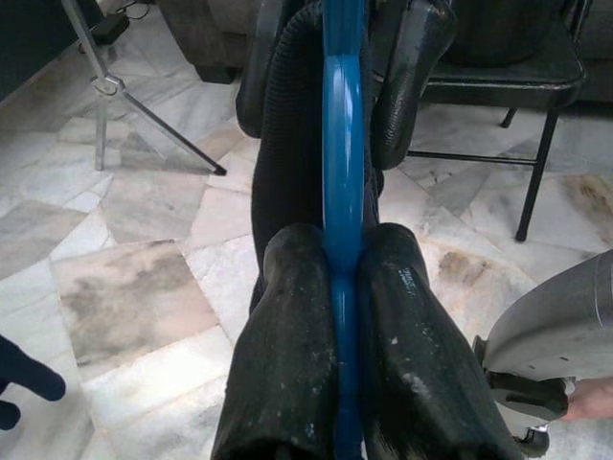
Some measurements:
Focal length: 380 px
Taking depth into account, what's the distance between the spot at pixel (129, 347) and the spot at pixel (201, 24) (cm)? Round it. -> 98
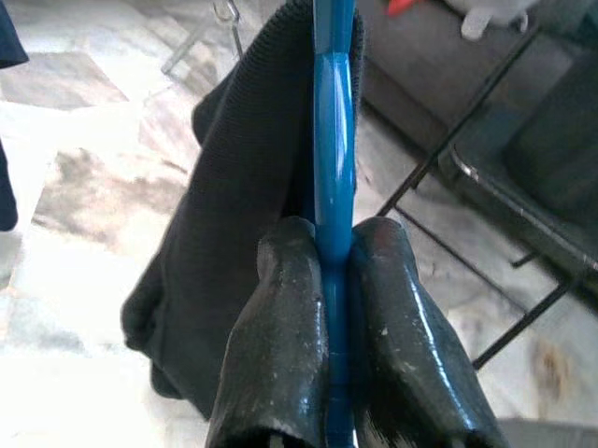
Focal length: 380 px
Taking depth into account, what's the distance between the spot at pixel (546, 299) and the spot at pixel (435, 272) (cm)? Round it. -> 27
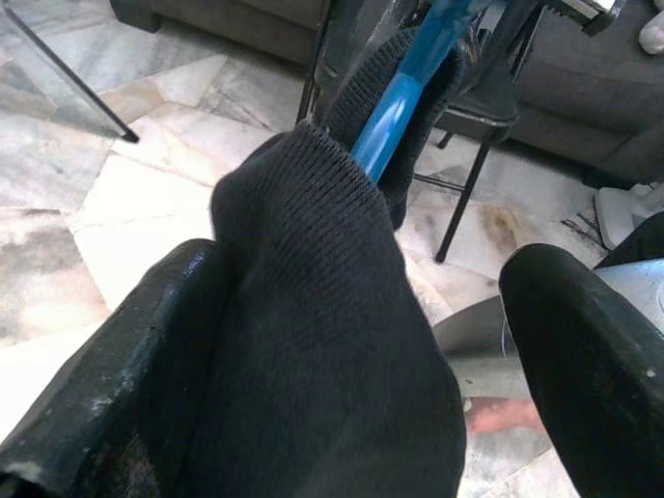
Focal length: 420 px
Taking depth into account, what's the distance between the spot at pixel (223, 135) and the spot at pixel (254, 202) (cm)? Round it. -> 105
